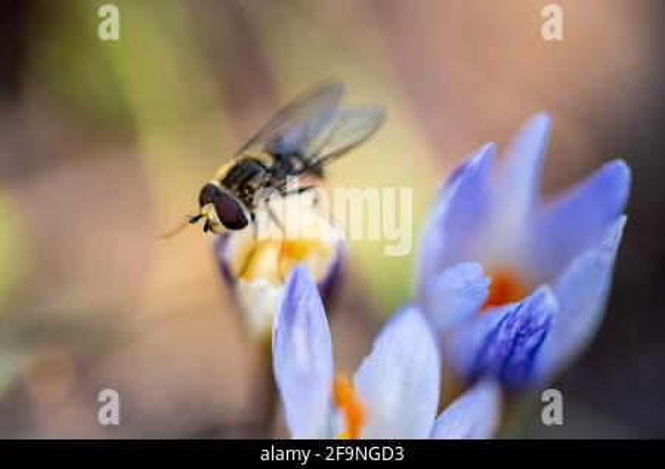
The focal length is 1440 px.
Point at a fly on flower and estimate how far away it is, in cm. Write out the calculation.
Position in the image: (285, 156)
Edges: (189, 222), (373, 104)
Span in pixels = √((373 − 189)² + (222 − 104)²) = 219 px
Physical span ≈ 1.1 cm
Distance from the camera = focal length × physical span ÷ span in pixels = 1440 × 1.1 ÷ 219 = 7.2 cm
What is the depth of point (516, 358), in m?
0.07
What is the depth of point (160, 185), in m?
0.09
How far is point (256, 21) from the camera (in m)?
0.09
